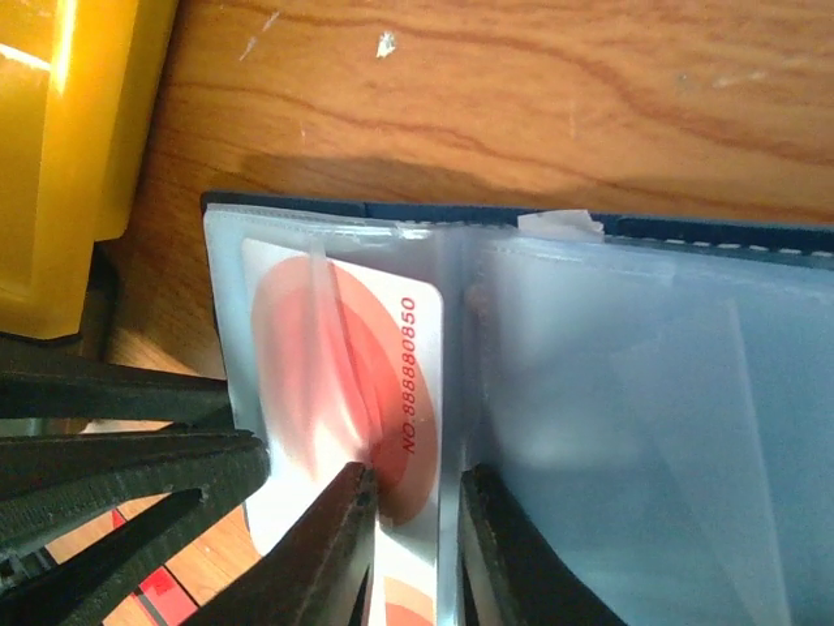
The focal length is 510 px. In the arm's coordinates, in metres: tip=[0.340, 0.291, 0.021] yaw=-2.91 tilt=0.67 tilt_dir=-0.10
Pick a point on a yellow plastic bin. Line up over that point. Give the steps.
Yellow plastic bin: at (80, 59)
Where the gripper would land: (424, 484)
Error right in the image ≈ -0.057 m
Error up in the image ≈ 0.077 m
Image right, in the arm's axes = (cos(yaw), sin(yaw)) = (cos(-2.91), sin(-2.91)) = (-0.973, -0.230)
Image up, in the arm's axes = (-sin(yaw), cos(yaw)) = (0.230, -0.973)
Move = error right × image right + error up × image up = -0.057 × (-0.973, -0.230) + 0.077 × (0.230, -0.973) = (0.073, -0.062) m
Target = tip + move = (0.340, 0.291) + (0.073, -0.062) = (0.413, 0.229) m
Distance to move = √(0.073² + (-0.062)²) = 0.096 m
Already lined up (within 0.02 m)? 0.096 ≥ 0.02, so no
